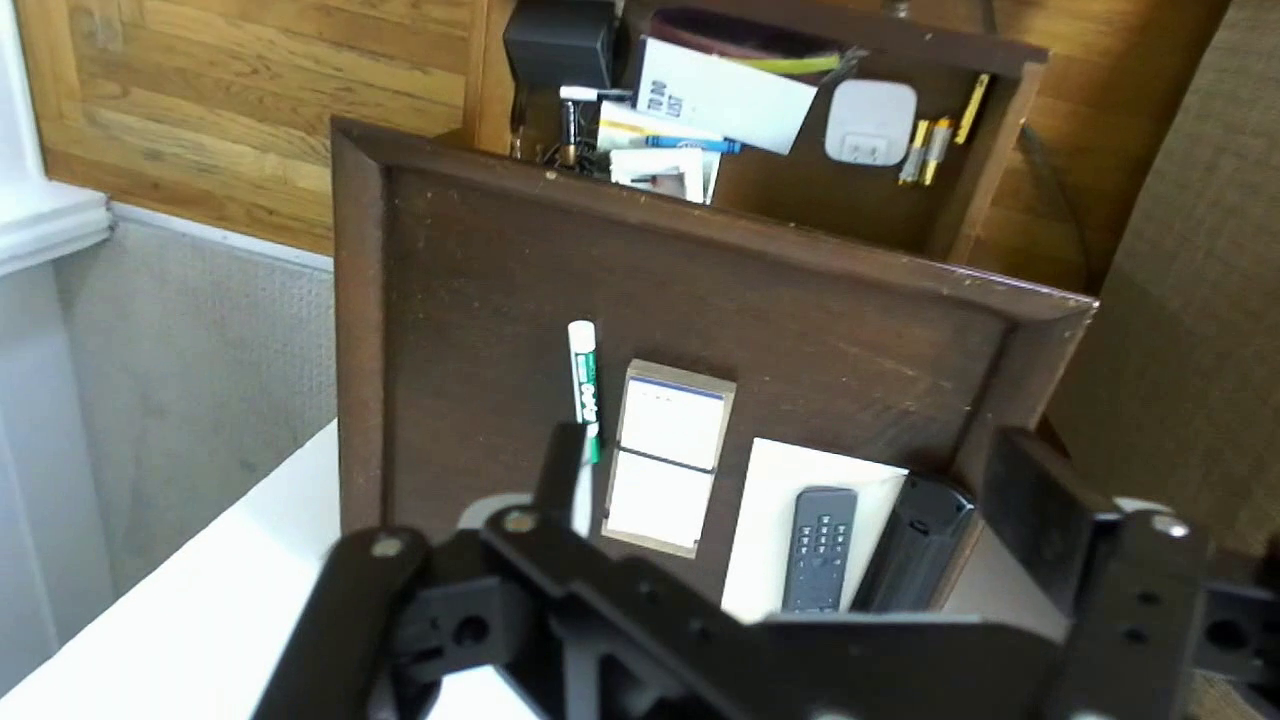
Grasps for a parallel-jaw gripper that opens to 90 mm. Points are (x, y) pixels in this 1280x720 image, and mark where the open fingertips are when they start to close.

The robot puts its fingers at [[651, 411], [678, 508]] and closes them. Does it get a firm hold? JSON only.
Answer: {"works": false, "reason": "too_narrow"}

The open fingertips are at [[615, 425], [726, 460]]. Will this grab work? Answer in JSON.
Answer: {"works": true}

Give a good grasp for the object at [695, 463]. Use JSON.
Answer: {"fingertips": [[610, 446], [721, 476]]}

